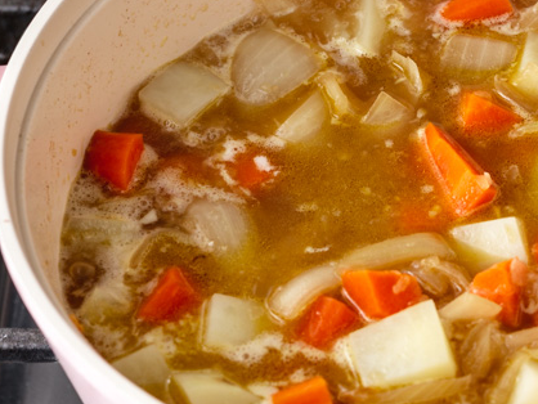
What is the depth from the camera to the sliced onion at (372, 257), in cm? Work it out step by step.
Edge pixels: (267, 306), (443, 238)
Real size across the view ≈ 6.2 cm
Size in pixels = √((443 − 267)² + (306 − 238)²) = 189 px
Focal length ≈ 3330 px
Depth = focal length × real size / size in pixels = 3330 × 6.2 / 189 = 109.2 cm
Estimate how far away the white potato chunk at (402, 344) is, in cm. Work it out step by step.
Edge pixels: (335, 358), (440, 317)
Real size across the view ≈ 3.6 cm
Size in pixels = √((440 − 335)² + (358 − 317)²) = 113 px
Depth = focal length × real size / size in pixels = 3330 × 3.6 / 113 = 106.1 cm
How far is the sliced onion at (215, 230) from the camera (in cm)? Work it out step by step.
Edge pixels: (182, 226), (249, 226)
Real size across the view ≈ 2.2 cm
Size in pixels = 249 − 182 = 67 px
Depth = focal length × real size / size in pixels = 3330 × 2.2 / 67 = 109.3 cm
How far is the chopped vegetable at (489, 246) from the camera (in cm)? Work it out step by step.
Edge pixels: (457, 249), (524, 238)
Real size across the view ≈ 2.3 cm
Size in pixels = √((524 − 457)² + (249 − 238)²) = 68 px
Depth = focal length × real size / size in pixels = 3330 × 2.3 / 68 = 112.6 cm
